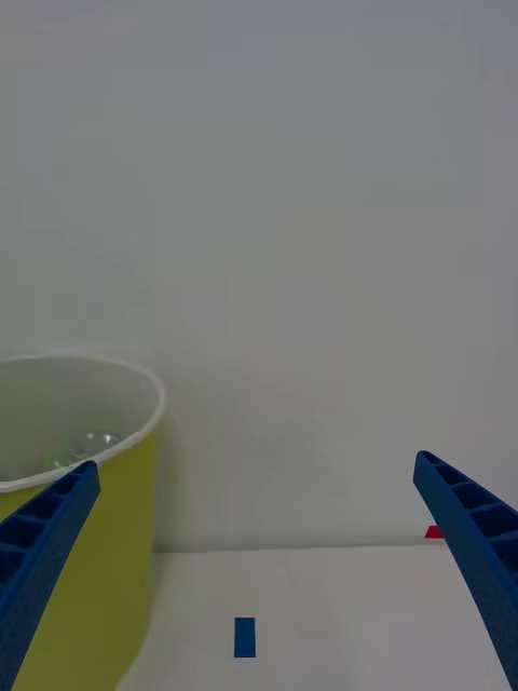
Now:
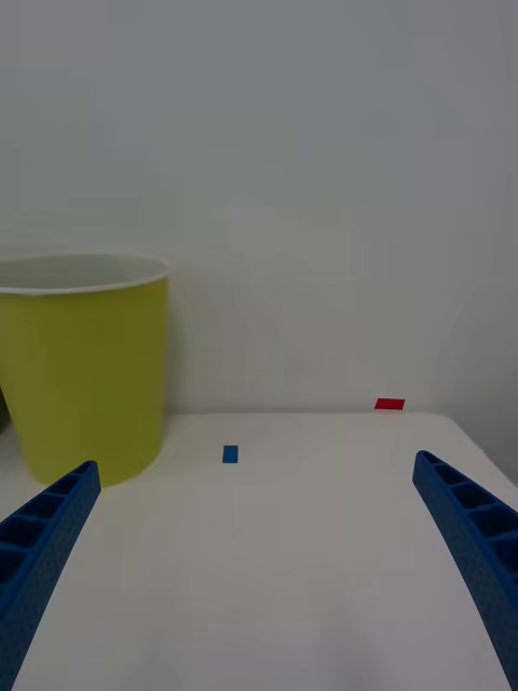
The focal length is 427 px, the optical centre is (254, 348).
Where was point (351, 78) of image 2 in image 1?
[413, 131]
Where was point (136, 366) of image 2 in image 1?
[110, 559]
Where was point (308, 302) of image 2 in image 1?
[345, 417]
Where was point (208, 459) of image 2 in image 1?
[214, 648]
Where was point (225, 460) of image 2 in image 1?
[237, 652]
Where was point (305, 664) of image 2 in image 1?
out of view
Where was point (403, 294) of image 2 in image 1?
[468, 404]
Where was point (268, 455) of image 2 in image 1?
[296, 635]
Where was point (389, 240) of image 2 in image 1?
[454, 338]
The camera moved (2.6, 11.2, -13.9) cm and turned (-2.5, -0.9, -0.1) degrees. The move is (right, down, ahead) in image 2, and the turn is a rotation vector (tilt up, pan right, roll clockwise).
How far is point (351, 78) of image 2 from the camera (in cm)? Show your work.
Match in image 1: (413, 131)
Lens distortion: small
Without the rotation = (413, 131) rotated by (2.5, 0.9, 0.1) degrees = (425, 106)
Disparity in x = 425 - 351 = 74 px
Pixels from centre = 425 - 254 = 171 px
Depth = (focal length × move right - pixels from centre × move ahead) / disparity = (427 × 2.6 - 171 × (-13.9)) / 74 = (1110.2 - (-2376.9)) / 74 = 3487.1 / 74 = 47.1 cm
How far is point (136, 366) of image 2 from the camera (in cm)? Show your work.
Match in image 1: (110, 559)
Lens distortion: small
Without the rotation = (110, 559) rotated by (2.5, 0.9, 0.1) degrees = (120, 535)
Disparity in y = 535 - 366 = 169 px
Pixels from centre = 535 - 348 = 187 px
Depth = (focal length × move down - pixels from centre × move ahead) / disparity = (427 × 11.2 - 187 × (-13.9)) / 169 = (4782.4 - (-2599.3)) / 169 = 7381.7 / 169 = 43.7 cm
